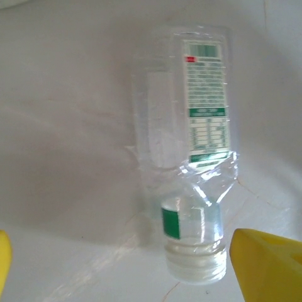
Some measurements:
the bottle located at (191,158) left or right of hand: right
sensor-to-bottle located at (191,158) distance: 5.5 in
